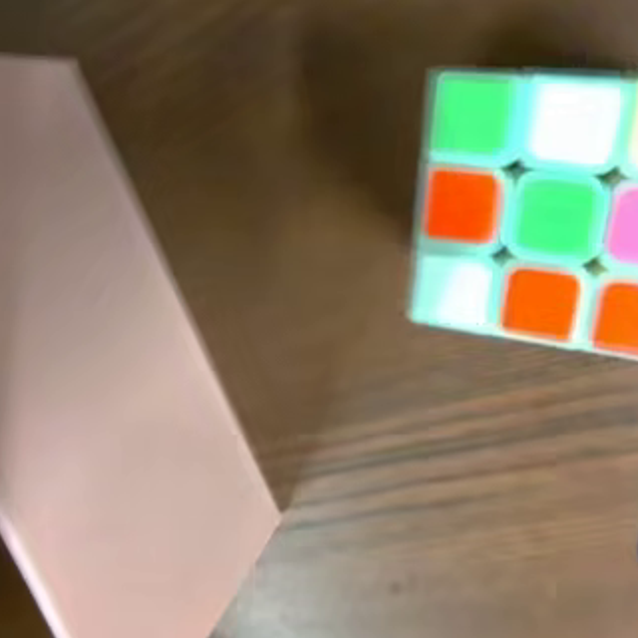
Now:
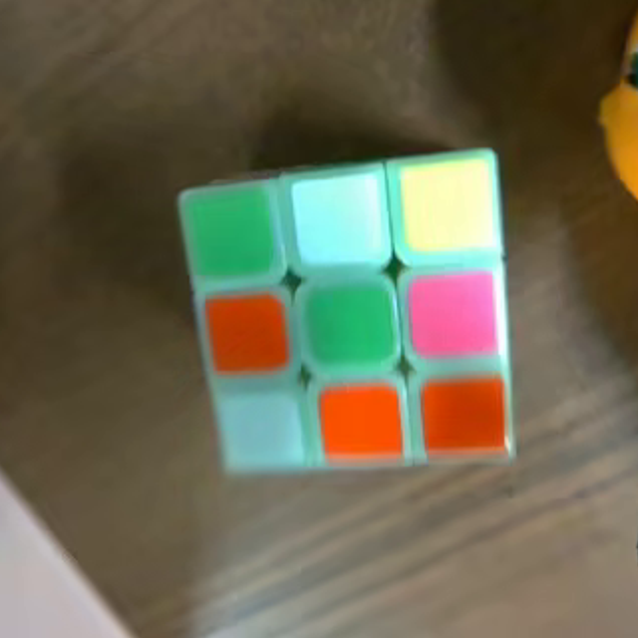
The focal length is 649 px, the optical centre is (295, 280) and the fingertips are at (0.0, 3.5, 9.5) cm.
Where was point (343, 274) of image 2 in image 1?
[565, 171]
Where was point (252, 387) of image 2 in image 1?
[453, 252]
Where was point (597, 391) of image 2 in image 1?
out of view
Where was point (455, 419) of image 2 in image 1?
[627, 319]
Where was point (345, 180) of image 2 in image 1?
[593, 86]
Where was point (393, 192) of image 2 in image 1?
[634, 106]
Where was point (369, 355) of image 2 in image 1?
[566, 248]
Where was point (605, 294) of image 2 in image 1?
out of view
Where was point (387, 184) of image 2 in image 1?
[631, 97]
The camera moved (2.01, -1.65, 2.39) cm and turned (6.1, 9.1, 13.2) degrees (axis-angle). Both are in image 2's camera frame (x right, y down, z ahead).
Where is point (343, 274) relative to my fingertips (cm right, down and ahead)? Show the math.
Match in image 1: (565, 171)
Lens distortion: small
Without the rotation = (565, 171) rotated by (-6.1, -9.1, -13.2) degrees = (426, 201)
Parallax in x = 426 - 343 = 83 px
Pixels from centre = 426 - 295 = 131 px
Depth = (focal length * move right - pixels from centre * move ahead) / parallax = (649 * 2.01 - 131 * 2.39) / 83 = (1304.49 - 313.09) / 83 = 991.4 / 83 = 11.9 cm
Right of the camera = (x - centre x) * depth / focal length = (343 - 295) * 11.9 / 649 = 0.9 cm
Down from the camera = (y - centre y) * depth / focal length = (274 - 280) * 11.9 / 649 = -0.1 cm
From the fingertips = (right, down, depth) - fingertips = (0.9, -0.1, 11.9) - (0.0, 3.5, 9.5) = (0.9, -3.6, 2.4) cm
Would the fingertips close on that exact spot? no
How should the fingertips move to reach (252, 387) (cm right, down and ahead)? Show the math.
Match in image 1: (453, 252)
Lens distortion: small
Without the rotation = (453, 252) rotated by (-6.1, -9.1, -13.2) degrees = (345, 298)
Parallax in x = 345 - 252 = 93 px
Pixels from centre = 345 - 295 = 50 px
Depth = (focal length * move right - pixels from centre * move ahead) / parallax = (649 * 2.01 - 50 * 2.39) / 93 = (1304.49 - 119.5) / 93 = 1184.99 / 93 = 12.7 cm
Right of the camera = (x - centre x) * depth / focal length = (252 - 295) * 12.7 / 649 = -0.8 cm
Down from the camera = (y - centre y) * depth / focal length = (387 - 280) * 12.7 / 649 = 2.1 cm
From the fingertips = (right, down, depth) - fingertips = (-0.8, 2.1, 12.7) - (0.0, 3.5, 9.5) = (-0.8, -1.4, 3.2) cm
Would the fingertips close on that exact spot? no
